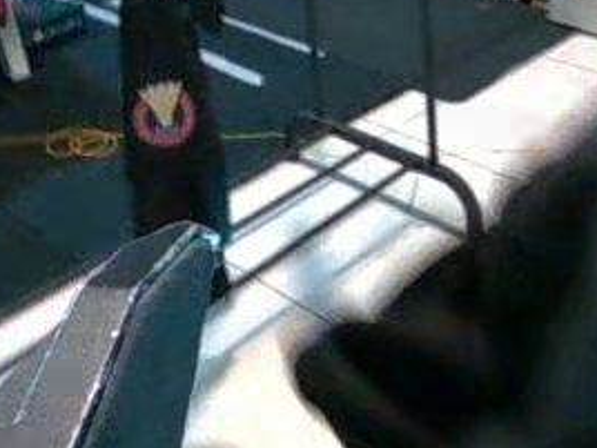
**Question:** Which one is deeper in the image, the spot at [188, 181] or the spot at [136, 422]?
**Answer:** spot at [188, 181]

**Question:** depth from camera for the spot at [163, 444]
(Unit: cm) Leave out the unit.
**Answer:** 8.7

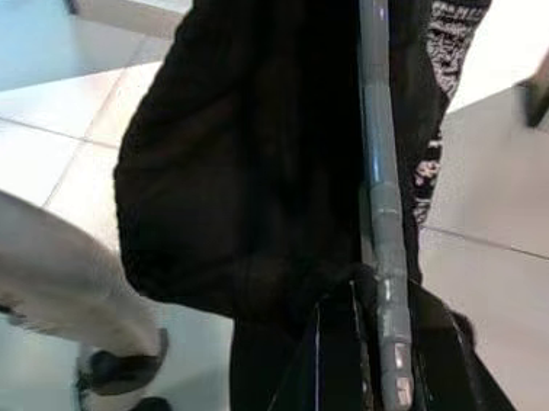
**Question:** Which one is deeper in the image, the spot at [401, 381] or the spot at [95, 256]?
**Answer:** spot at [95, 256]

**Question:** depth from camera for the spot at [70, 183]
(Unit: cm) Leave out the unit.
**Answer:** 105.6

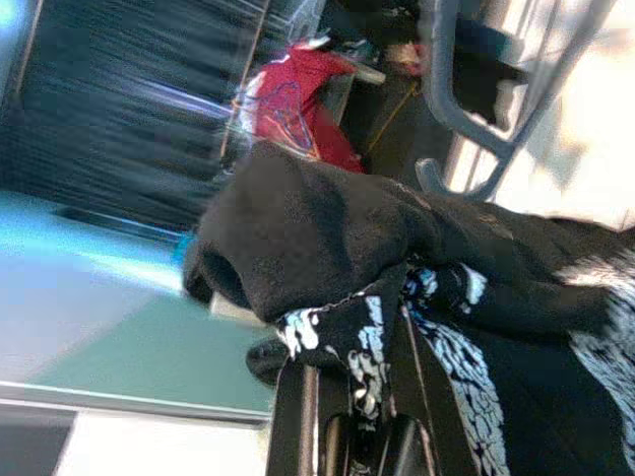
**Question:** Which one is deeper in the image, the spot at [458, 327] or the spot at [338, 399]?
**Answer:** spot at [458, 327]

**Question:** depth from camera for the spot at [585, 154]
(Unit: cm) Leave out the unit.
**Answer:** 96.1

